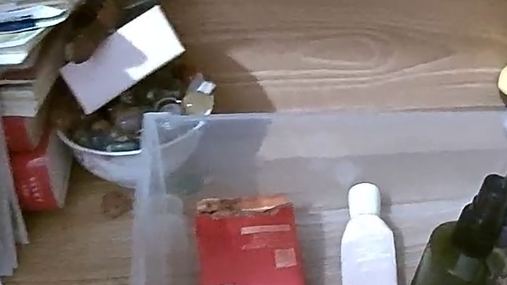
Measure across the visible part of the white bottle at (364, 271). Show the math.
Physical size ≈ 3.1 cm
Edges: (341, 272), (396, 270)
Size in pixels = √((396 − 341)² + (272 − 270)²) = 55 px
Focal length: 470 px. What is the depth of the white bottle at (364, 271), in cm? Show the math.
Depth = focal length × physical size ÷ size in pixels = 470 × 3.1 ÷ 55 = 26.5 cm
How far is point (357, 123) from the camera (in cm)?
27.6
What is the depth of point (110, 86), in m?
0.261
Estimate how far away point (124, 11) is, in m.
0.256
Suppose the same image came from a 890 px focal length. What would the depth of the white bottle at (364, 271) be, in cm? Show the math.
Depth = focal length × physical size ÷ size in pixels = 890 × 3.1 ÷ 55 = 50.2 cm
